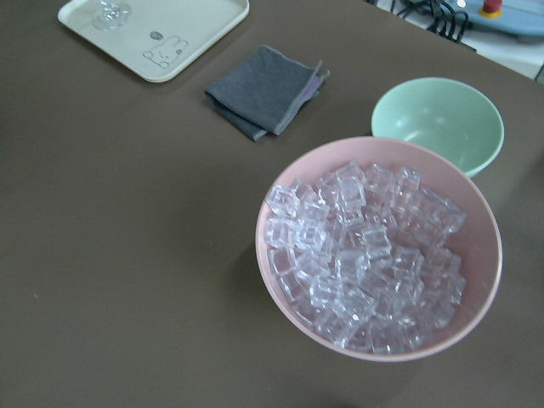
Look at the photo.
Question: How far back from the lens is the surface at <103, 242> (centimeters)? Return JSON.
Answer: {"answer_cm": 47.0}

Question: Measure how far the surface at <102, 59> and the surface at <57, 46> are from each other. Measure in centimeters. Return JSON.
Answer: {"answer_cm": 10.5}

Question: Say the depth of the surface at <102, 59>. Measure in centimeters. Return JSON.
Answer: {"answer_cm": 63.7}

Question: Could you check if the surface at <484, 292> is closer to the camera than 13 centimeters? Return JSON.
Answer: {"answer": false}

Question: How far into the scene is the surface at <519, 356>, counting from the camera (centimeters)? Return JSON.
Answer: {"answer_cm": 35.4}

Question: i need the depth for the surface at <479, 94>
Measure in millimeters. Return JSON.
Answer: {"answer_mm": 429}

